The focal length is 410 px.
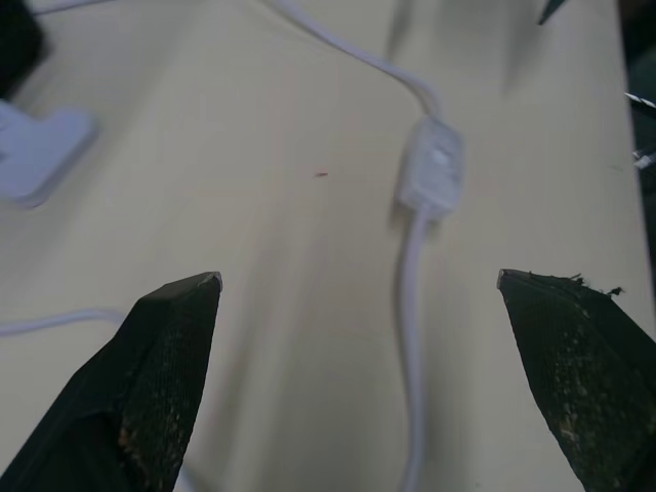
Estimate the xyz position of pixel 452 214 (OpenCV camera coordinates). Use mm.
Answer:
(66, -17, 214)

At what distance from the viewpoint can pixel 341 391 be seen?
0.572 feet

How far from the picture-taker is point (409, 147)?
0.23 meters

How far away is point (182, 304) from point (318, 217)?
0.448ft

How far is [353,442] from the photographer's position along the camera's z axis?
0.17m

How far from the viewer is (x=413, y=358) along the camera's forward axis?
17.8 centimetres

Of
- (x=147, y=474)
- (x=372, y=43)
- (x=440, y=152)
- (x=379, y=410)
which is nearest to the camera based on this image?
(x=147, y=474)

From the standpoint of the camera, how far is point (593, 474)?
0.07 metres

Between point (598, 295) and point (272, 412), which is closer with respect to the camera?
point (598, 295)

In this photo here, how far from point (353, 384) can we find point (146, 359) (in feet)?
0.41

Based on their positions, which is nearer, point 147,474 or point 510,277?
point 147,474

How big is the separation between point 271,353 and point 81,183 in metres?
0.15

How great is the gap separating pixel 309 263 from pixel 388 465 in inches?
3.73

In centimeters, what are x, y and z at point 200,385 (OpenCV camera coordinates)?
(-2.8, 3.0, 8.7)

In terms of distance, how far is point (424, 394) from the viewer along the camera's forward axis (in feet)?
0.57

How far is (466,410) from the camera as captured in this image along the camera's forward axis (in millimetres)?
169

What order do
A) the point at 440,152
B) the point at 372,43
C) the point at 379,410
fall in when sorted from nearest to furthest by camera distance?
the point at 379,410 → the point at 440,152 → the point at 372,43

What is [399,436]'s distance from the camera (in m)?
0.16

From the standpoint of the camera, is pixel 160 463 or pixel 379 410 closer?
pixel 160 463

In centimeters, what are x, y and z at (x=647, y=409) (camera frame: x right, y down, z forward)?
(4.6, 2.3, 5.8)

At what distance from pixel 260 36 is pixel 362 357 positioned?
232 mm

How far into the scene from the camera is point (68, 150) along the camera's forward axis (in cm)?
22.7

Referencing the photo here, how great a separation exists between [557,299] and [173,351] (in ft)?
0.24
